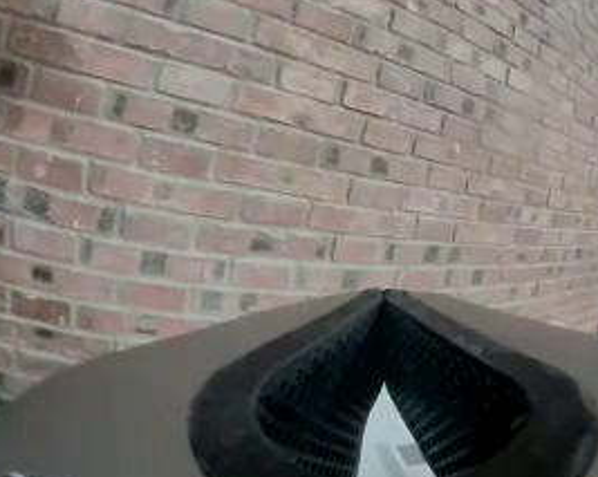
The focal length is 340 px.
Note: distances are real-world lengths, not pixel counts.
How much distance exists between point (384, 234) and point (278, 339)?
0.615 metres

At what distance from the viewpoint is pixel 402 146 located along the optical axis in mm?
624

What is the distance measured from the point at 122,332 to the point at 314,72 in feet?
1.819

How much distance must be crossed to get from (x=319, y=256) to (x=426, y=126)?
33.8 centimetres

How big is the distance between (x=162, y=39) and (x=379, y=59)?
1.248ft

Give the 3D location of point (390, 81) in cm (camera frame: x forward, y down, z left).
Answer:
(57.2, -29.2, -16.9)

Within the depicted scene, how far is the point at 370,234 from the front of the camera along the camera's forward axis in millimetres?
666

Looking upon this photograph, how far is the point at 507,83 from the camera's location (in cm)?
65.5

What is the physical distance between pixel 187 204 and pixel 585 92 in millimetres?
1167

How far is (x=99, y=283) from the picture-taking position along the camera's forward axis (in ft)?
1.815

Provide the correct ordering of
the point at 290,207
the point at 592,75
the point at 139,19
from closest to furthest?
the point at 139,19, the point at 290,207, the point at 592,75

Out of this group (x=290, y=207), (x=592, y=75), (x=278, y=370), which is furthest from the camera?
(x=592, y=75)

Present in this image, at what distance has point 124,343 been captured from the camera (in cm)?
59.7

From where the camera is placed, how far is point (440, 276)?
2.496ft

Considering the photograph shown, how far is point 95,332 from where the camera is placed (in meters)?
0.578

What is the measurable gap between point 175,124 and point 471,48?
0.627m

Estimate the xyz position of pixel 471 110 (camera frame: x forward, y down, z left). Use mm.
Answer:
(647, -272, -382)

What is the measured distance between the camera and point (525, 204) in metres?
0.792

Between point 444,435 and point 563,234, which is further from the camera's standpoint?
point 563,234

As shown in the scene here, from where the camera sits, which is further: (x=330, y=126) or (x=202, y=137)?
(x=330, y=126)

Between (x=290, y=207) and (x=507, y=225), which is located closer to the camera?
(x=290, y=207)

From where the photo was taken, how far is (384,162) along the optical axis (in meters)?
0.623

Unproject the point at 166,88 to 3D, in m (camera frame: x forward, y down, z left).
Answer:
(0.479, -0.215, 0.210)
